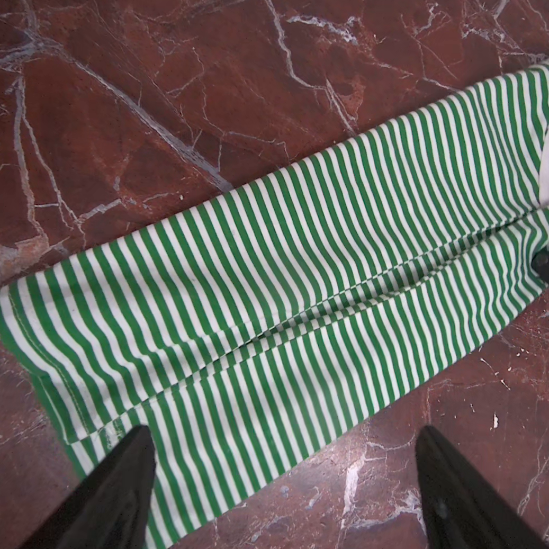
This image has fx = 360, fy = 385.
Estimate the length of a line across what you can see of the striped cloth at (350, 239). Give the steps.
Real size ≈ 18.5 cm
Opposite edges: (303, 159), (430, 377)
Size in pixels = sqrt((430 - 303)^2 + (377 - 159)^2) = 252 px
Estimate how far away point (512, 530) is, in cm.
6.1
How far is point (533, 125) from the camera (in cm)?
30.6
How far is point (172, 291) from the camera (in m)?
0.22
